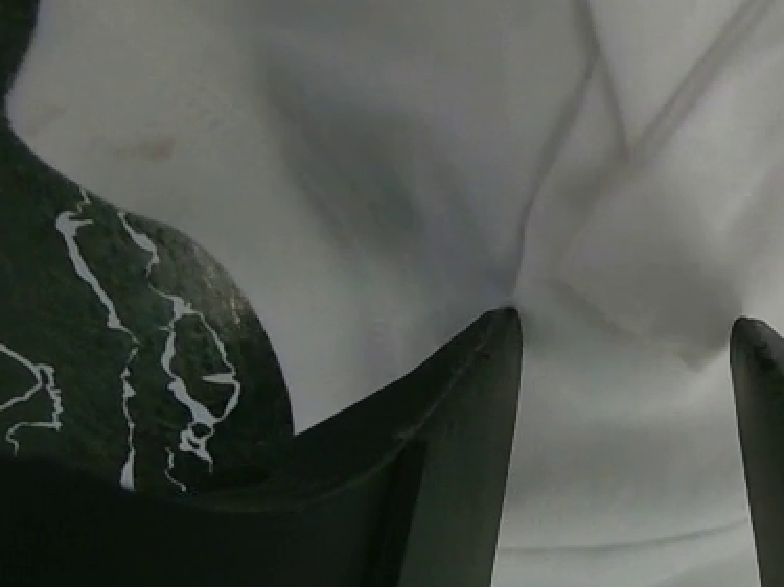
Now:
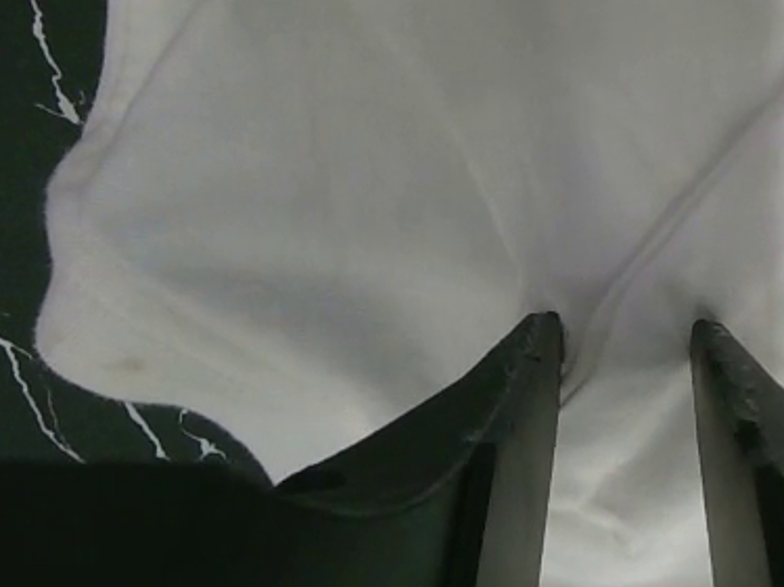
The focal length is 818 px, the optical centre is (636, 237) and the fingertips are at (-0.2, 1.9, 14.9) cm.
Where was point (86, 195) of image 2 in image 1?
out of view
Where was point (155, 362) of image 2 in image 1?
[189, 145]
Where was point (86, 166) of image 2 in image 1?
out of view
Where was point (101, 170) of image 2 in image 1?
out of view
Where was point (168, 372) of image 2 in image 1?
[194, 164]
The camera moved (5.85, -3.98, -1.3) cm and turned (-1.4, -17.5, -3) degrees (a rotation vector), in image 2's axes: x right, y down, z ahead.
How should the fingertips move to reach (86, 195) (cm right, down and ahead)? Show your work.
In image 1: out of view, so can't triangulate
Depth by eye ~ 12.9 cm
Right of the camera = (x - centre x) * depth / focal length = (86 - 636) * 12.9 / 818 = -8.7 cm
Down from the camera = (y - centre y) * depth / focal length = (195 - 237) * 12.9 / 818 = -0.7 cm
Offset = (right, down, depth) - fingertips = (-8.7, -0.7, 12.9) - (-0.2, 1.9, 14.9) = (-8.5, -2.6, -2.0) cm
Between the fingers? no
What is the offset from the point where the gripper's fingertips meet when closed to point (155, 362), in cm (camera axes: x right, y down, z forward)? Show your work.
In image 1: (189, 145)
Lens distortion: small
With the camera's turn undone = (189, 145) rotated by (1.4, 17.5, 3) degrees = (479, 121)
Disparity in x = 479 - 155 = 324 px
Pixels from centre = 479 - 636 = -157 px
Depth = (focal length * move right - pixels from centre * move ahead) / disparity = (818 * 5.85 - (-157) * (-1.3)) / 324 = (4785.3 - 204.1) / 324 = 4581.2 / 324 = 14.1 cm
Right of the camera = (x - centre x) * depth / focal length = (155 - 636) * 14.1 / 818 = -8.3 cm
Down from the camera = (y - centre y) * depth / focal length = (362 - 237) * 14.1 / 818 = 2.2 cm
Offset = (right, down, depth) - fingertips = (-8.3, 2.2, 14.1) - (-0.2, 1.9, 14.9) = (-8.1, 0.3, -0.8) cm
Between the fingers? no
